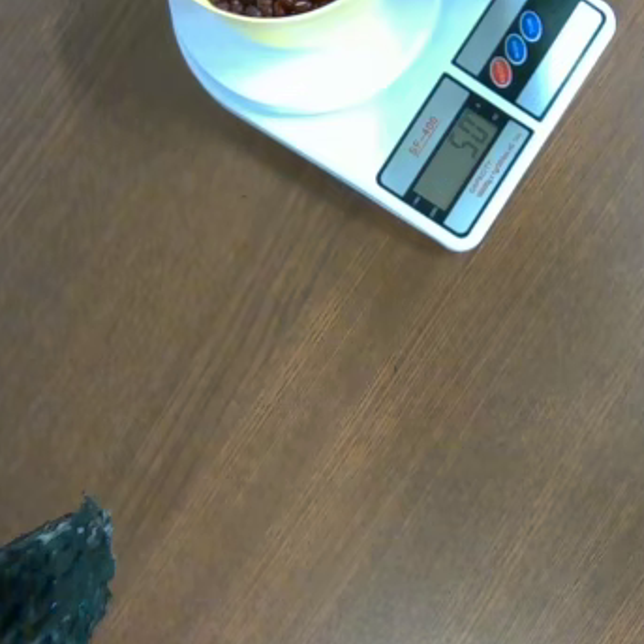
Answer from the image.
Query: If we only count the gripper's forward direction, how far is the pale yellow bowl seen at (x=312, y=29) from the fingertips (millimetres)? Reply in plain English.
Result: The remaining forward travel before the fingers are even with the pale yellow bowl seen at (x=312, y=29) is 226 millimetres.
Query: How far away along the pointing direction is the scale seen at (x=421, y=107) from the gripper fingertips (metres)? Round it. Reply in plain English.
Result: Moving straight along its axis, the tool tip reaches the level of the scale seen at (x=421, y=107) after 0.26 metres.
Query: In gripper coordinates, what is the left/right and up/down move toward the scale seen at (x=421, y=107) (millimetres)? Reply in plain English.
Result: To center the scale seen at (x=421, y=107) on the tool axis, the gripper moves 10 millimetres right and 40 millimetres up.
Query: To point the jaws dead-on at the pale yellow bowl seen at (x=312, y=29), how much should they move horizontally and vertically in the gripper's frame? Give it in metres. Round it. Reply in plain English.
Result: The sideways and vertical offset from the gripper's axis to the pale yellow bowl seen at (x=312, y=29) is 0.04 metres left and 0.08 metres up.
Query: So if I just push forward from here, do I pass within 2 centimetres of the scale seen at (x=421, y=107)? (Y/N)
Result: N.
